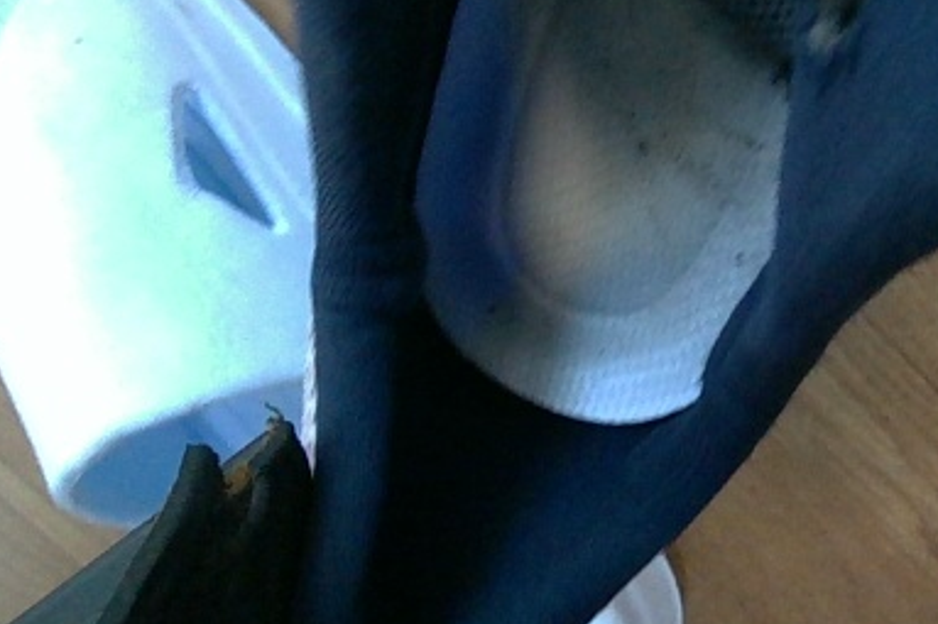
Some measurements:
Tap the pale blue slide seen at (77, 194) on its side farthest from the navy collar seen at (380, 390). Does it scoot right or left as the camera sees it?
right

Would it be wrong to say the pale blue slide seen at (77, 194) is in the left half of the picture?
no

Towing the pale blue slide seen at (77, 194) and the navy collar seen at (380, 390) away from the lens together, is the navy collar seen at (380, 390) the trailing one?
yes

With a gradient filter shading the lower part of the frame, which of the navy collar seen at (380, 390) or the pale blue slide seen at (77, 194) receives heavier shading?
the navy collar

